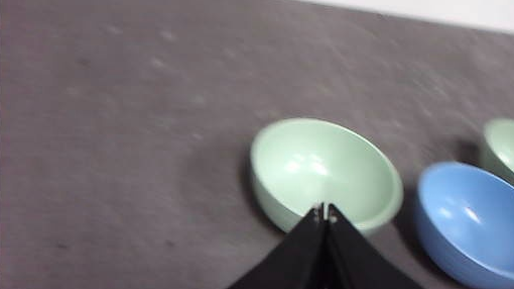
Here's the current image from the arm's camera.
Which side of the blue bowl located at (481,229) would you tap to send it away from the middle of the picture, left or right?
Left.
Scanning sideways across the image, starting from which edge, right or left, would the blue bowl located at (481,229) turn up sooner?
Right.
